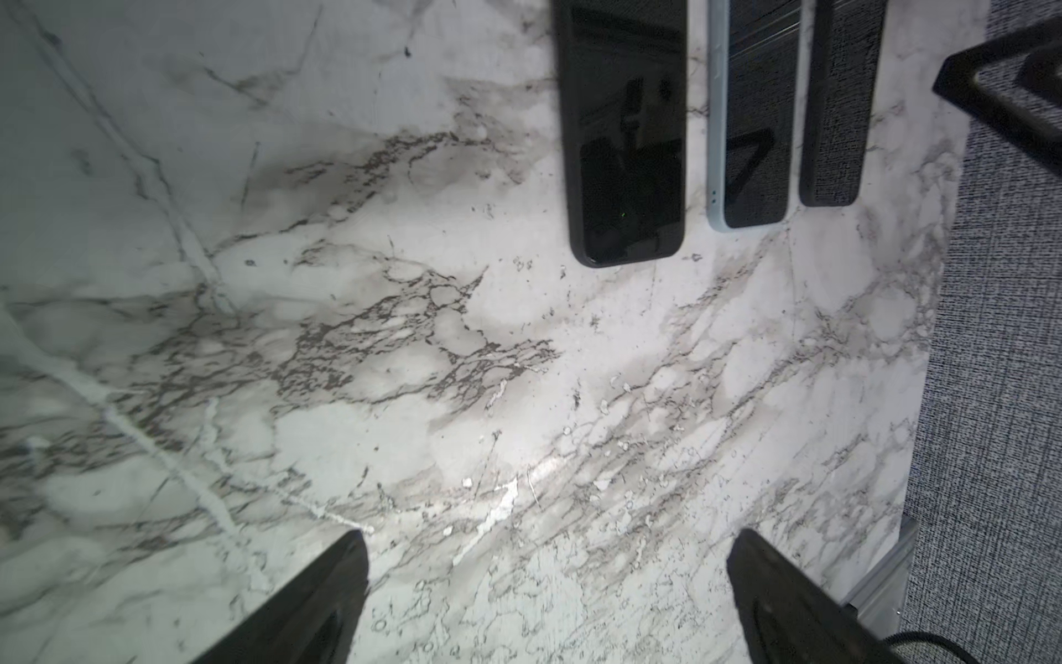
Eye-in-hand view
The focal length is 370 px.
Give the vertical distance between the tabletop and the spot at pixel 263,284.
0mm

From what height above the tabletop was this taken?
163mm

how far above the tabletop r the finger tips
91mm

